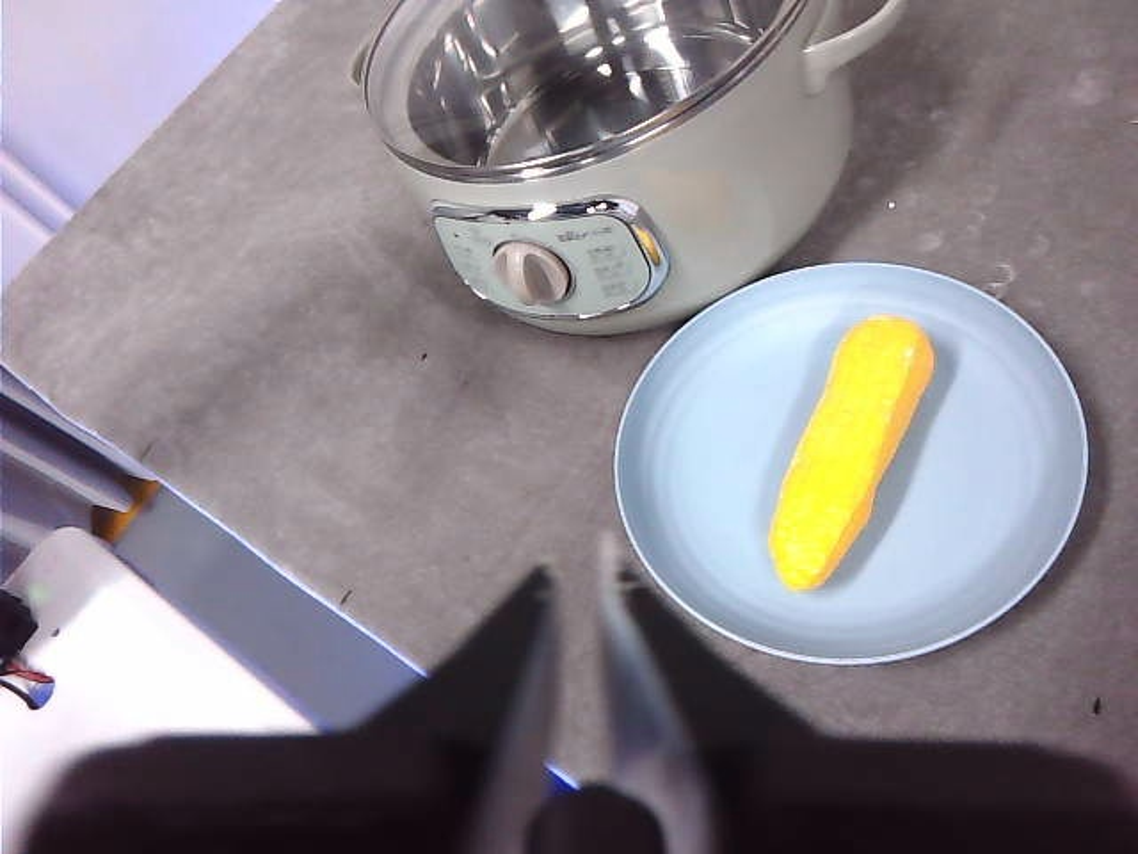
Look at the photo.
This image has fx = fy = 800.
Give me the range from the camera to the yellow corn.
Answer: 35.0 centimetres
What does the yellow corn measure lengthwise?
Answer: 13.0 centimetres
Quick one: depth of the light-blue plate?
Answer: 34.8 centimetres
